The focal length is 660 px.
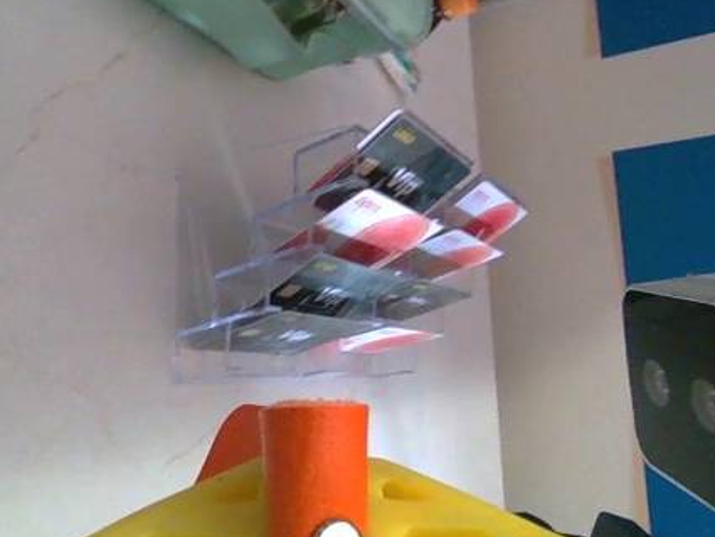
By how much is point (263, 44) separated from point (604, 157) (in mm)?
551

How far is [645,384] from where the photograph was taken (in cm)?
15.5

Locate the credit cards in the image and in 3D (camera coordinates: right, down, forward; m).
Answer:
(377, 224), at (0.009, -0.021, 0.312)

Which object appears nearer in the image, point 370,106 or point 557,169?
point 370,106

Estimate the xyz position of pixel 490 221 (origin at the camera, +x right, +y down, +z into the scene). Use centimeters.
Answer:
(8.0, -2.9, 40.8)

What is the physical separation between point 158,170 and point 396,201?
114mm

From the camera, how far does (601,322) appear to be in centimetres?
74.0

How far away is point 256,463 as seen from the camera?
0.292 ft

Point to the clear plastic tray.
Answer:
[211,268]

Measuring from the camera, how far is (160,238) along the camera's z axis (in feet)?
0.97

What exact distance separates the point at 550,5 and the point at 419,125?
61.1 cm

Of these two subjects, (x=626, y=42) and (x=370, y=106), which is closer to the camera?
(x=370, y=106)

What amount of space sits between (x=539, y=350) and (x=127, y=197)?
58.7cm

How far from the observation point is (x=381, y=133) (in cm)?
27.2

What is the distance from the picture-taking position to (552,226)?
0.77m

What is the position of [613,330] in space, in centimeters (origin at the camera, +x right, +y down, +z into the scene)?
(27.4, 6.7, 73.4)

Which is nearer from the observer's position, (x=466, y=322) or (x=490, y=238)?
(x=490, y=238)

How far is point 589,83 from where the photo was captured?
0.77 meters

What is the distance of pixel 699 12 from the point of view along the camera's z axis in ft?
2.38
